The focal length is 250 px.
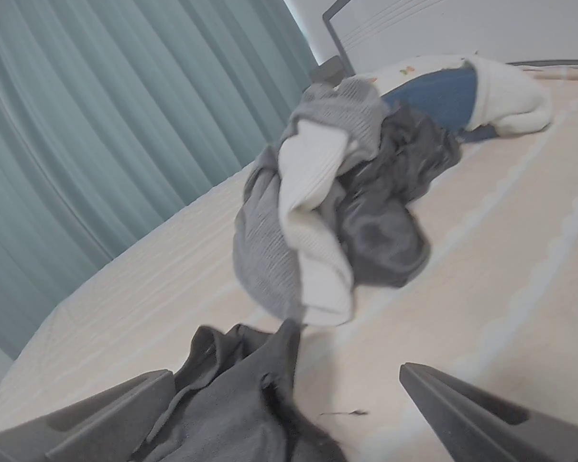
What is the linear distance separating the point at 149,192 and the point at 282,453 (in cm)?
149.4

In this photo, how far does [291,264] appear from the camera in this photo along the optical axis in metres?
0.187

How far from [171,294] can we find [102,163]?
1294 millimetres

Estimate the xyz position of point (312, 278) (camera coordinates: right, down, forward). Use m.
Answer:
(0.018, 0.035, 0.181)

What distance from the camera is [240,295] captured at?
261 millimetres

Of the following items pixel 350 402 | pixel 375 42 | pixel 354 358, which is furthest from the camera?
pixel 375 42

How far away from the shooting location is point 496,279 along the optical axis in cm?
13.3

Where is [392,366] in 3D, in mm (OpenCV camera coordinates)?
(61, 78, 126)

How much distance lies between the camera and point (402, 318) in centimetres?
15.0

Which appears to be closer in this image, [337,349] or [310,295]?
[337,349]

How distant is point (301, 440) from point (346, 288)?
0.102 m

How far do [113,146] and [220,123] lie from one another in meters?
0.620

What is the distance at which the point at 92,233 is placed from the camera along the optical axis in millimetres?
1270

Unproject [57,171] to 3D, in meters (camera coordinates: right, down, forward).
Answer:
(-1.345, -0.375, 1.092)

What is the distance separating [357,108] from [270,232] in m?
0.123

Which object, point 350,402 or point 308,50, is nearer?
point 350,402

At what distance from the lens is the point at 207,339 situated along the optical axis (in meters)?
0.162

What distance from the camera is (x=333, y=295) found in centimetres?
17.2

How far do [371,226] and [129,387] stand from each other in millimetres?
170

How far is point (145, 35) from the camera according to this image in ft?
3.347

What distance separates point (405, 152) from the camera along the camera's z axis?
9.83 inches

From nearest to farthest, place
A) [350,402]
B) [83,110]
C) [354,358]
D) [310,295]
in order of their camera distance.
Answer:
[350,402] < [354,358] < [310,295] < [83,110]

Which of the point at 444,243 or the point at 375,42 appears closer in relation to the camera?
the point at 444,243
